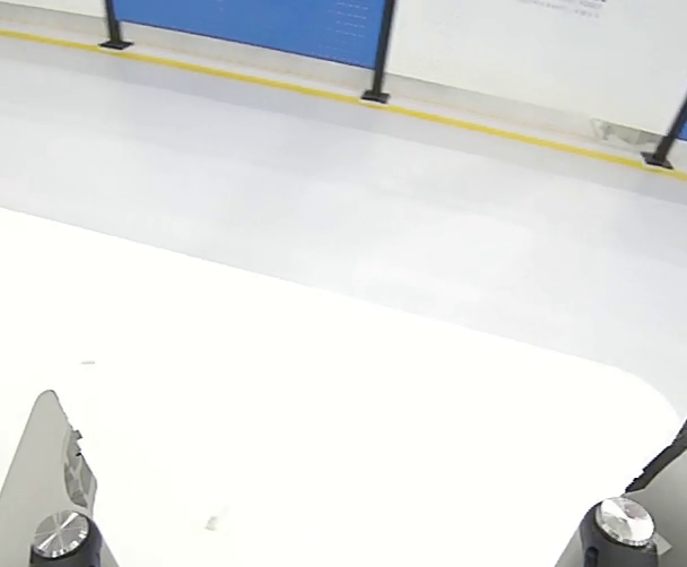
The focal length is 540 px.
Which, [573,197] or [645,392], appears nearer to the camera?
[645,392]

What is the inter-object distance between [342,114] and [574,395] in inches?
91.39

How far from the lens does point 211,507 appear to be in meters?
0.304

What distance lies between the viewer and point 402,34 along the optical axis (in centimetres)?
257.3

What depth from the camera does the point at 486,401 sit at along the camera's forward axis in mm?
389

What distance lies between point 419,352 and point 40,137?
211.8 centimetres

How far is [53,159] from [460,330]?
192.2cm

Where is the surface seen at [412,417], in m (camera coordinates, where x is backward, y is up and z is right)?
(-0.372, -0.097, 0.043)

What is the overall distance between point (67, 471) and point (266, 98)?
266.4 centimetres

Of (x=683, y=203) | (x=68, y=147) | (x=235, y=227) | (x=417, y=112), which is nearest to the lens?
(x=235, y=227)

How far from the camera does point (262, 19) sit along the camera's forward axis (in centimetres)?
272.1

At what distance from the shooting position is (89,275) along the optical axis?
0.463m

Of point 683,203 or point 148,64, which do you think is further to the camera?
point 148,64

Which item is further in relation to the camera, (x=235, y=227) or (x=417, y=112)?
(x=417, y=112)

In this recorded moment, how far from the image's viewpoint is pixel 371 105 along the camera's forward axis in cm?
269.6

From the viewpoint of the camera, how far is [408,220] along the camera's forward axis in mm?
1907

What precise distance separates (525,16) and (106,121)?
1.769m

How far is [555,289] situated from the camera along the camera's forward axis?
1.683 metres

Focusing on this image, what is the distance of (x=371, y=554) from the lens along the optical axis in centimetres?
28.9

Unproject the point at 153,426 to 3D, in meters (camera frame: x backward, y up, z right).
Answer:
(-0.347, -0.096, -0.128)

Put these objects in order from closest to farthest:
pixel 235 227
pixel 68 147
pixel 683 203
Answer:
1. pixel 235 227
2. pixel 68 147
3. pixel 683 203

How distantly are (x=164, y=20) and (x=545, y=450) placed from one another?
9.931 feet

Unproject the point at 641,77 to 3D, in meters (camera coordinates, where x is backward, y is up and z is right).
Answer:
(-2.410, 0.878, 1.262)
